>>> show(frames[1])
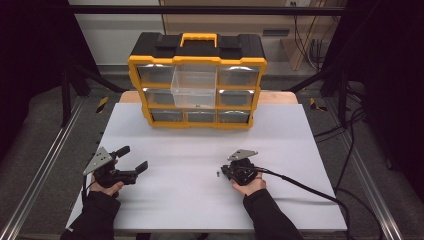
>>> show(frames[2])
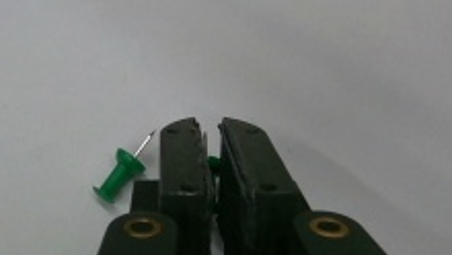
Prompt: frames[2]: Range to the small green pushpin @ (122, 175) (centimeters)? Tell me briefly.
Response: 11 cm or so.

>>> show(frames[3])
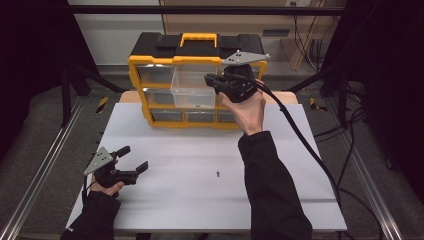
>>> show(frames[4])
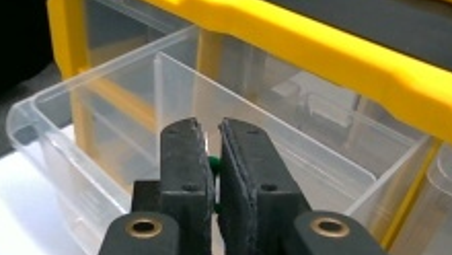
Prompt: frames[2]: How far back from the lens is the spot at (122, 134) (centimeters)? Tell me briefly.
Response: Somewhere near 12 cm.

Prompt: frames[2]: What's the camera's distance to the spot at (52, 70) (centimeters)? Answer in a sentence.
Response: I'd say 13 cm.

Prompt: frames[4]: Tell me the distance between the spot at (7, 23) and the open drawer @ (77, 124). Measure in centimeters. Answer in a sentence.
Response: That's roughly 142 cm.

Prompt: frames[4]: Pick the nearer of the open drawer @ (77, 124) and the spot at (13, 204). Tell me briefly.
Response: The open drawer @ (77, 124), by the look of it.

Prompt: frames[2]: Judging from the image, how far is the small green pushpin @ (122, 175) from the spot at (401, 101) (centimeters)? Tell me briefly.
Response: 8 cm

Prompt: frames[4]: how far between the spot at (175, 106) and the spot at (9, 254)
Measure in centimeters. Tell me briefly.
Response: approx 33 cm

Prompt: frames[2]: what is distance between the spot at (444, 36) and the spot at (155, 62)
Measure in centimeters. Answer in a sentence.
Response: I get 8 cm.

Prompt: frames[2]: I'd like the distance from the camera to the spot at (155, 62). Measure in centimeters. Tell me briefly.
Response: Approximately 13 cm.

